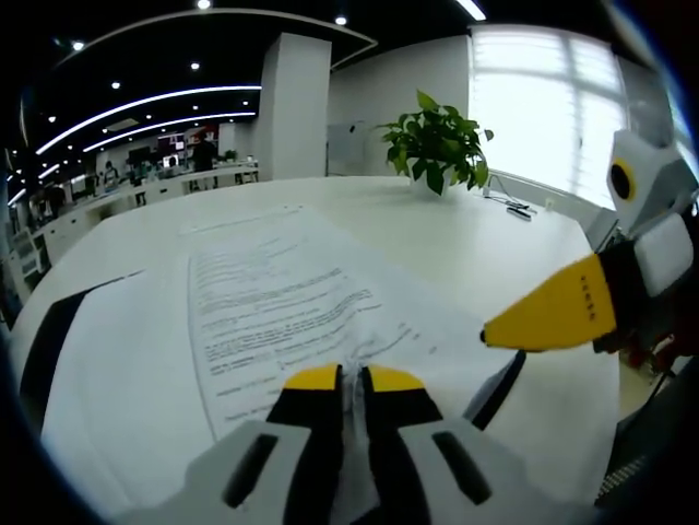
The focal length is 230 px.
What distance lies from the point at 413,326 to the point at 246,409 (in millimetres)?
119

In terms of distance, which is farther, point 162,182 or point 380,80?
point 380,80

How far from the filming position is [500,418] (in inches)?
3.52

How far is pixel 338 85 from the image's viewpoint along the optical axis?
3048 mm

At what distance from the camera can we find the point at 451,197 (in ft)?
2.609

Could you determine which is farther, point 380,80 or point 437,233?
point 380,80

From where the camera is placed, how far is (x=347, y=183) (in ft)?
3.019

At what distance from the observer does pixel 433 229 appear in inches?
15.44

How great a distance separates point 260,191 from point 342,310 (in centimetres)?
64.8

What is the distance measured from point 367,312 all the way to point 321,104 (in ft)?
9.972

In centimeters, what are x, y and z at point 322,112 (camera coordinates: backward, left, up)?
(-245.8, 37.1, 190.6)

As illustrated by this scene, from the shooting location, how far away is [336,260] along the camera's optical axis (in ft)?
0.802

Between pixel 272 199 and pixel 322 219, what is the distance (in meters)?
0.244

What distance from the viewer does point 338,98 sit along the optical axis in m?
3.084

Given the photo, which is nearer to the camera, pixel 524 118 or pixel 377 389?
pixel 377 389

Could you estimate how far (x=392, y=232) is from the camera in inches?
14.29

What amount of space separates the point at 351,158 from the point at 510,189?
217.9 cm

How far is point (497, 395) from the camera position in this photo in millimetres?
104

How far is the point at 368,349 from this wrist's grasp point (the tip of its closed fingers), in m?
0.020

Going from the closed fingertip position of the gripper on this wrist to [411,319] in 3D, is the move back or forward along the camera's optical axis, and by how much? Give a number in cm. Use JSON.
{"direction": "forward", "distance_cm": 4.4}

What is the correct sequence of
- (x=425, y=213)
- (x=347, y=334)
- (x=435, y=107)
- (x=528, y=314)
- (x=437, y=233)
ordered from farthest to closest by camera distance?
(x=435, y=107) → (x=425, y=213) → (x=437, y=233) → (x=347, y=334) → (x=528, y=314)

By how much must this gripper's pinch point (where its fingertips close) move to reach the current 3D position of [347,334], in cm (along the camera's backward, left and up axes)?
(-3.0, 0.6, 1.2)

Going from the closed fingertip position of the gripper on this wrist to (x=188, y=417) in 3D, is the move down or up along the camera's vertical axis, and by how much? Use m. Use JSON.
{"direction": "down", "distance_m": 0.021}

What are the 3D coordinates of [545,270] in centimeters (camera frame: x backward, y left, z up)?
(-26.5, -30.2, -1.3)

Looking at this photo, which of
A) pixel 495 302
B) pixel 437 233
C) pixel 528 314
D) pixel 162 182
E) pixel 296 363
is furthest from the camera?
pixel 162 182

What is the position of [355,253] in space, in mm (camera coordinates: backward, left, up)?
(-269, -4, 11)

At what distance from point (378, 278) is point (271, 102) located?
2855 millimetres
